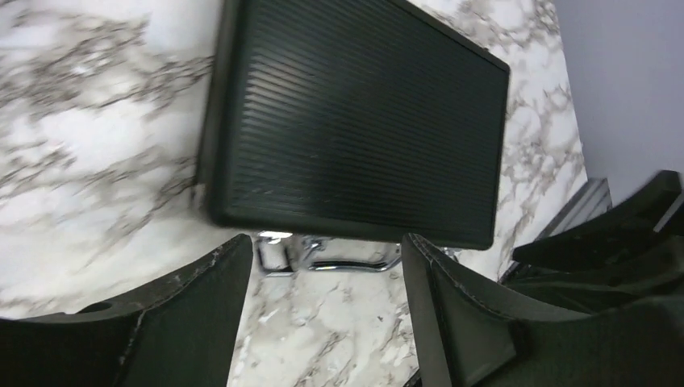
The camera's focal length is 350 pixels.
closer to viewer the metal handle at <339, 265> vs the point at <223, 76>: The point at <223, 76>
the point at <279, 304> distance from viewpoint: 30.4 cm
the point at <316, 302> z distance from camera: 32.4 cm
direct distance the point at <351, 366>–the point at <223, 76>: 29.2 cm
the point at <139, 135> minus the point at <127, 333> depth: 17.8 cm
estimated depth of the point at <351, 366>: 35.1 cm
the point at <223, 210> camera range: 21.0 cm
